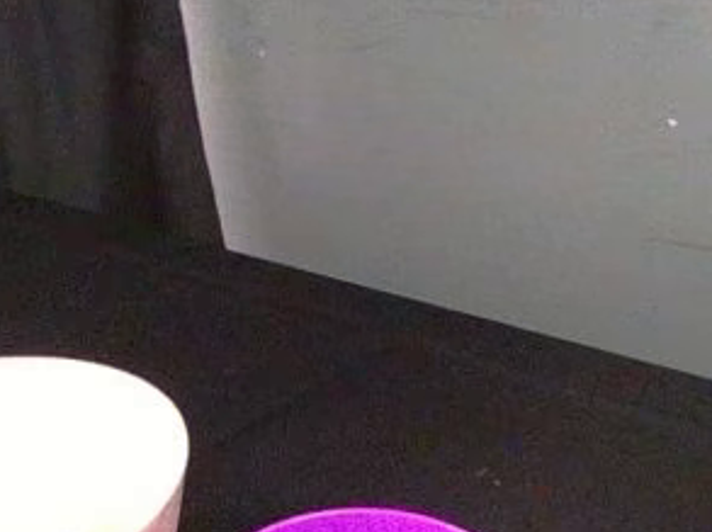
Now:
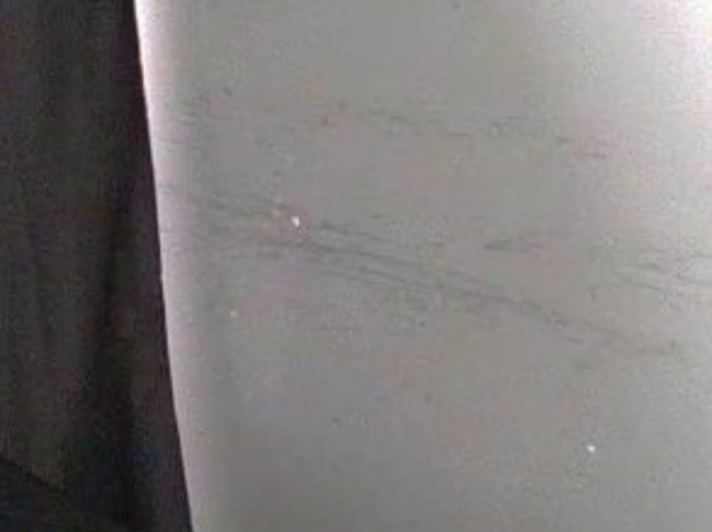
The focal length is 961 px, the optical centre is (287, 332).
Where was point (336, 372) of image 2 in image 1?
[378, 94]
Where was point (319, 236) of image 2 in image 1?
out of view
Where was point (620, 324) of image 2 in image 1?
out of view
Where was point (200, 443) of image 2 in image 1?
[236, 209]
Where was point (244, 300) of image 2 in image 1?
[272, 32]
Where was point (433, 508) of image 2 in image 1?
[493, 231]
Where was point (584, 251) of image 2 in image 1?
out of view
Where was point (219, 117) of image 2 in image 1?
out of view
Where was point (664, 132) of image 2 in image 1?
out of view
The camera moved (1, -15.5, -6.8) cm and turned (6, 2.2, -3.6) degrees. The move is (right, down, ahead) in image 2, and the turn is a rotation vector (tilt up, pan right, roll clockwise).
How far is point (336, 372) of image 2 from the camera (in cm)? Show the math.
Same point in image 1: (378, 94)
Lens distortion: small
Without the rotation = (378, 94) rotated by (-6, -2.2, 3.6) degrees = (351, 204)
Disparity in y = 204 - 372 = -168 px
Pixels from centre = 204 - 332 = -128 px
Depth = (focal length * move down - pixels from centre * move ahead) / disparity = (961 * (-15.5) - (-128) * (-6.8)) / (-168) = (-14895.5 - 870.4) / (-168) = -15765.9 / (-168) = 93.8 cm
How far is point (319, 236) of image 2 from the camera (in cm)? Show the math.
Same point in image 1: out of view, so can't triangulate
Estimated depth ~ 90.3 cm
